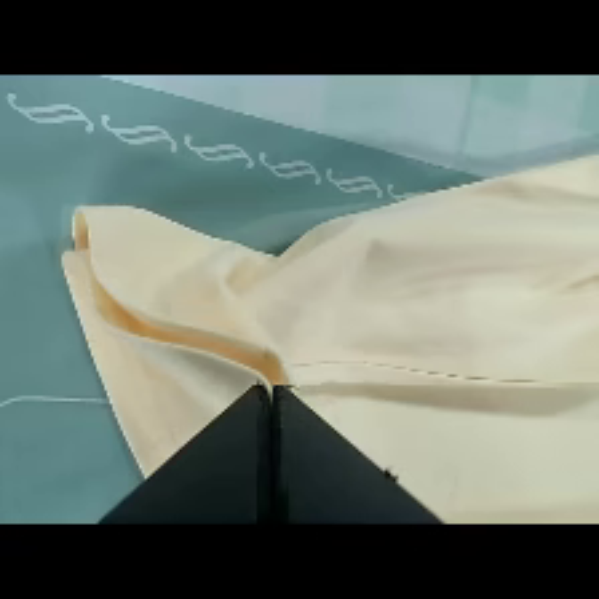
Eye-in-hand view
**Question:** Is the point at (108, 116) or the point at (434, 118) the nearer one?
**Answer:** point at (108, 116)

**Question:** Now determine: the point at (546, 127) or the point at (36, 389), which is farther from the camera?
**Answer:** point at (546, 127)

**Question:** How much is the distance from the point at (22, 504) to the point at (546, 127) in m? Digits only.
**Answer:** 0.318

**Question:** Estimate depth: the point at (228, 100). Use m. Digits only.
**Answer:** 0.273

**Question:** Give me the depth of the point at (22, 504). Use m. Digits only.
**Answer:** 0.267

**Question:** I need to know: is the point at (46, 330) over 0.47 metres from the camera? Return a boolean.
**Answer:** false

